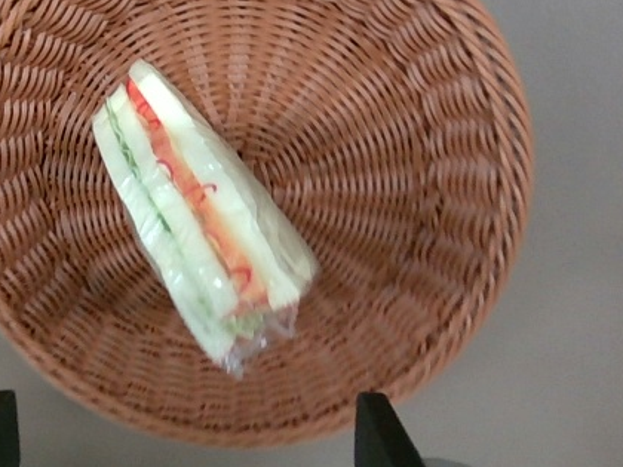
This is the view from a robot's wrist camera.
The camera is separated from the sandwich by 24.9cm.
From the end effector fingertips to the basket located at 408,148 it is 21.1cm.
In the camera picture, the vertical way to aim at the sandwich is up.
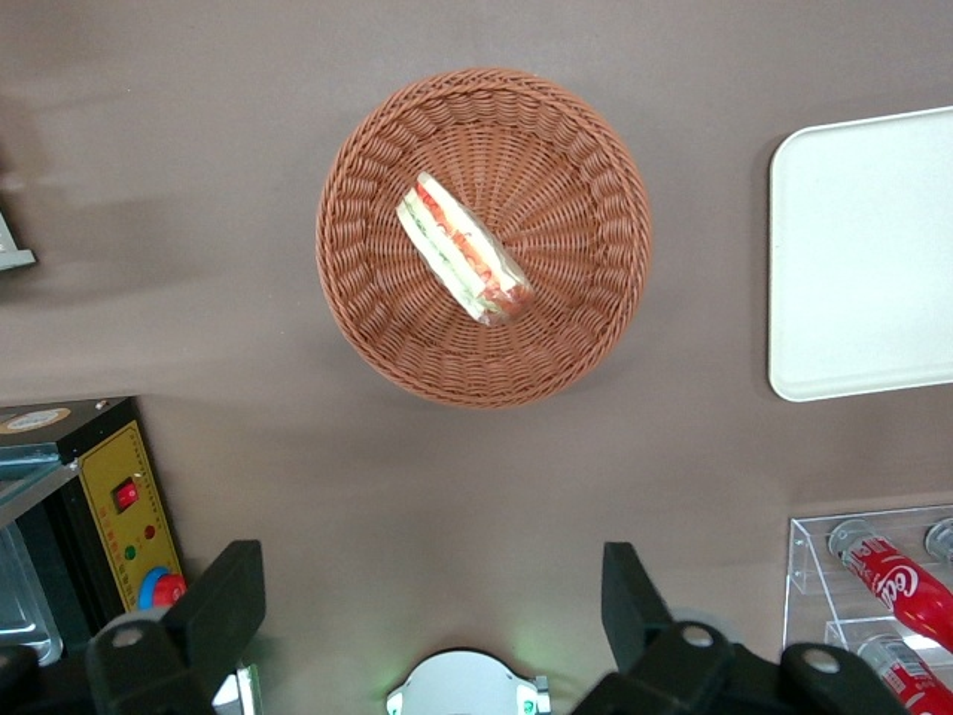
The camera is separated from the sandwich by 46.3cm.
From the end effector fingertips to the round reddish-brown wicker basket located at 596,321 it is 40.6cm.
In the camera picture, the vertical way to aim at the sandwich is up.
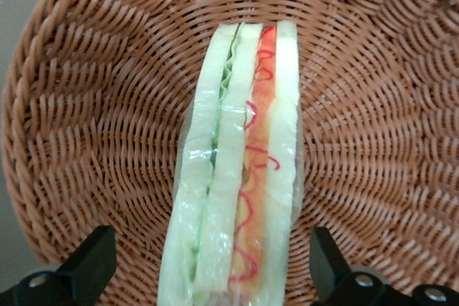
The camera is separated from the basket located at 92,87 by 21.5cm.
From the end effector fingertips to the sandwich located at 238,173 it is 4.2cm.
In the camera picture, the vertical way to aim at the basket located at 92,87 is up.
